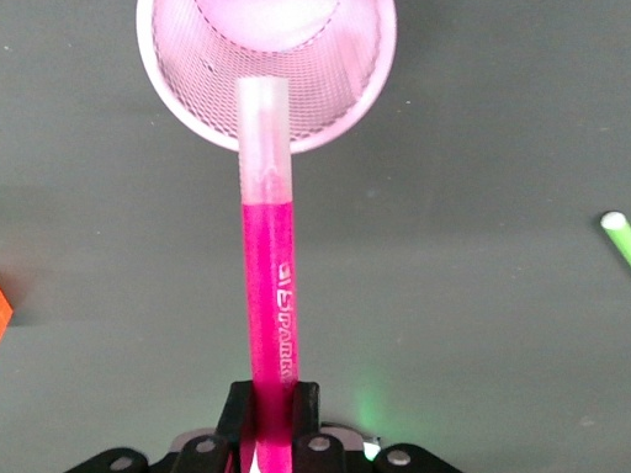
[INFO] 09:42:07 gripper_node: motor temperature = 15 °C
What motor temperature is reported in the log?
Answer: The log reports a motor temperature of 15 °C.
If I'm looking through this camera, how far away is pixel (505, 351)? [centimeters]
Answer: About 49.4 centimetres from the camera.
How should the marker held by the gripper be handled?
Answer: It should be gripped firmly but gently around its barrel so that it neither slips nor is crushed.
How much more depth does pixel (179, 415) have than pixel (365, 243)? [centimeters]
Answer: My estimate is 16.0 centimetres.
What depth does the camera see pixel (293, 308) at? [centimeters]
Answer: Maybe 14.9 centimetres.
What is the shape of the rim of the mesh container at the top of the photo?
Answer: The rim of the container is round.
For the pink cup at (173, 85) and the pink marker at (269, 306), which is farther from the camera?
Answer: the pink cup
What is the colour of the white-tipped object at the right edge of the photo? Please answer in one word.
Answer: Green
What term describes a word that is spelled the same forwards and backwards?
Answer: A palindrome
